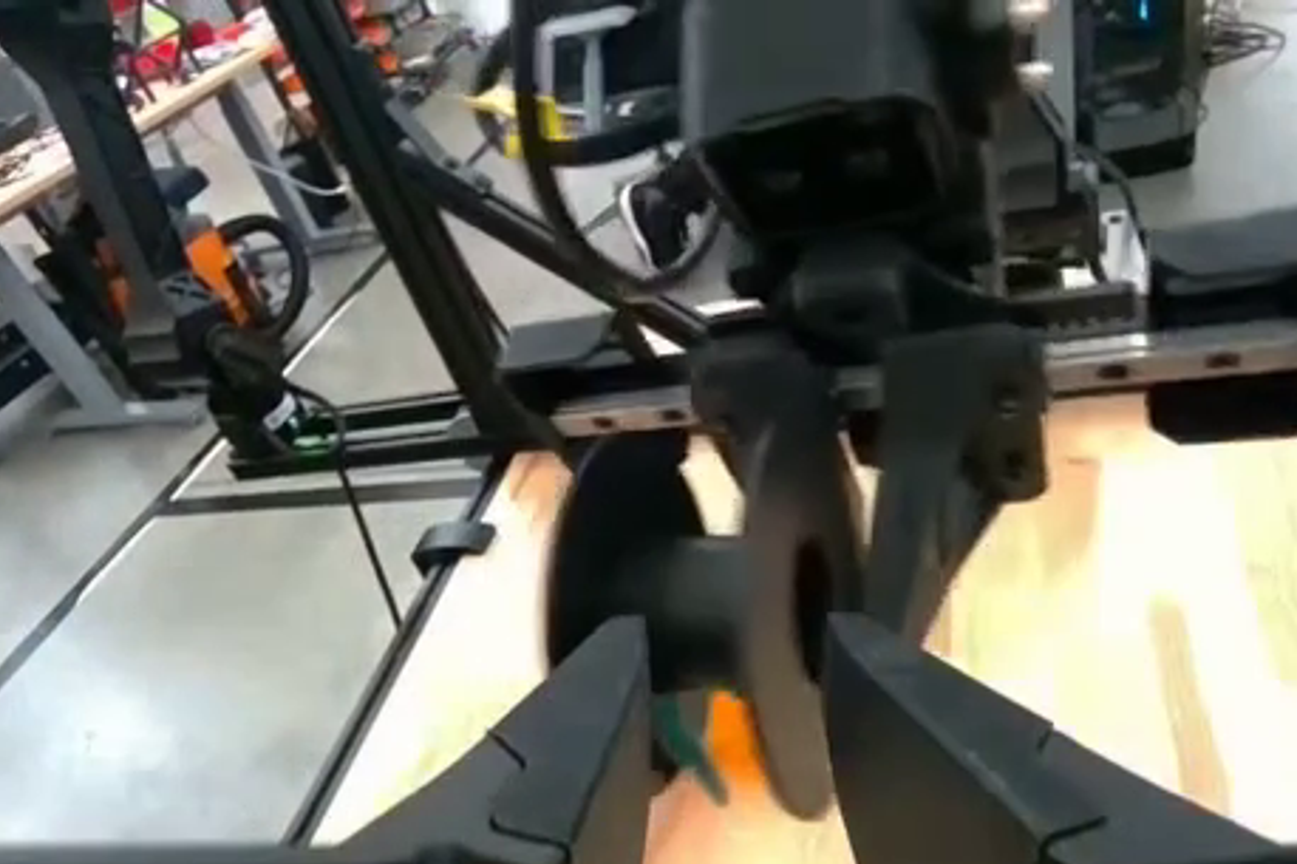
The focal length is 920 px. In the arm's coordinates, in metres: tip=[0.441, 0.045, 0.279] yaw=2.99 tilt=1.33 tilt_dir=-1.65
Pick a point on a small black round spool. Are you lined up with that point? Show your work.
Small black round spool: pixel (737, 596)
Spot straight below the gripper: below the picture
Gap right in the picture ~ 0.000 m
Gap up in the picture ~ 0.028 m
Picture right, in the arm's axes = (cos(yaw), sin(yaw)) = (cos(2.99), sin(2.99)) = (-0.989, 0.151)
Picture up, in the arm's axes = (-sin(yaw), cos(yaw)) = (-0.151, -0.989)
Move = gap right * picture right + gap up * picture up = 0.000 * (-0.989, 0.151) + 0.028 * (-0.151, -0.989) = (-0.004, -0.028) m
New position = tip + move = (0.441, 0.045) + (-0.004, -0.028) = (0.437, 0.017) m
Length of the move = sqrt((-0.004)**2 + (-0.028)**2) = 0.028 m
Lined up (within 0.02 m)? 0.028 >= 0.02, so no
